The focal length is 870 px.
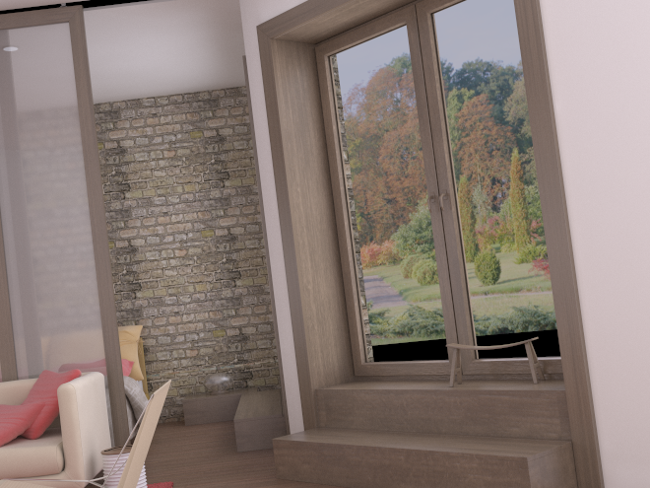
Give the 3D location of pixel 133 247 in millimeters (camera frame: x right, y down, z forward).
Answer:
(-1909, 38, 8603)

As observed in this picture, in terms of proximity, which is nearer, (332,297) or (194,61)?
(332,297)

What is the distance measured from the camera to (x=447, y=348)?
524 centimetres

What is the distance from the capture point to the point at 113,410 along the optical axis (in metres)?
5.71

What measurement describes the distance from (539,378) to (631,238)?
44.4 inches

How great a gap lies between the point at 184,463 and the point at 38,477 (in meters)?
1.57

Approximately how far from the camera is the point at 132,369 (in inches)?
322

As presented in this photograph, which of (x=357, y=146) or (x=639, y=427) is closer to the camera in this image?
(x=639, y=427)

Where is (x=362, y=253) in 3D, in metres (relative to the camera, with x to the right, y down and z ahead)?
(0.24, 0.06, 5.72)

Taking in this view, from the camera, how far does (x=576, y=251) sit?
4215 millimetres

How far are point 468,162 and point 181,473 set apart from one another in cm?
275

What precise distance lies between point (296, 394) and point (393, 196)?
4.70 ft

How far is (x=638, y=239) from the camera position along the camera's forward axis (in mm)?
3998

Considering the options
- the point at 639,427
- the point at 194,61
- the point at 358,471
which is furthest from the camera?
the point at 194,61

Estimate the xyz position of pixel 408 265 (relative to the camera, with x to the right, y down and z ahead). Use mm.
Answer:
(512, 135, 5451)

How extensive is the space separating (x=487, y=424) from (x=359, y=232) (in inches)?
63.9

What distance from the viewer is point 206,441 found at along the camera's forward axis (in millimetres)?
7036

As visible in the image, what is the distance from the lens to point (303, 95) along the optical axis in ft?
19.1

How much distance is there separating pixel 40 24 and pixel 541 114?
11.4 feet

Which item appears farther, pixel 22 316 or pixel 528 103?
pixel 22 316

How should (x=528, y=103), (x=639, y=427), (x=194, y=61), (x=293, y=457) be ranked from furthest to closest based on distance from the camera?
(x=194, y=61)
(x=293, y=457)
(x=528, y=103)
(x=639, y=427)

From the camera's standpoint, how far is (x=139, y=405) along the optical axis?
707 centimetres

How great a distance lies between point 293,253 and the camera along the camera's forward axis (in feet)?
18.4
